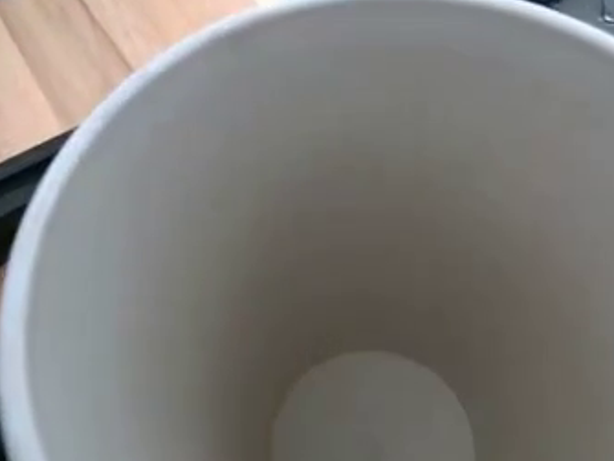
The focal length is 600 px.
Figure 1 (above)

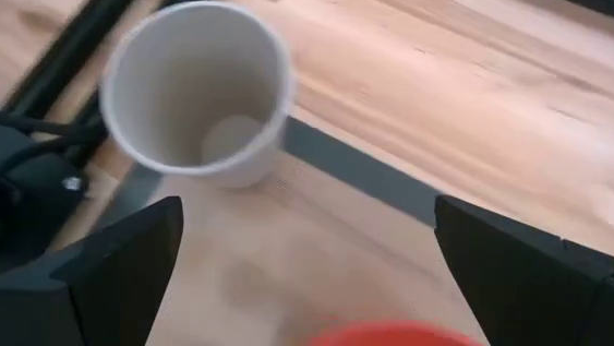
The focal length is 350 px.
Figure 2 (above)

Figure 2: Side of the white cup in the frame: left.
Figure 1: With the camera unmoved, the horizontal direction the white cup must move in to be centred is left.
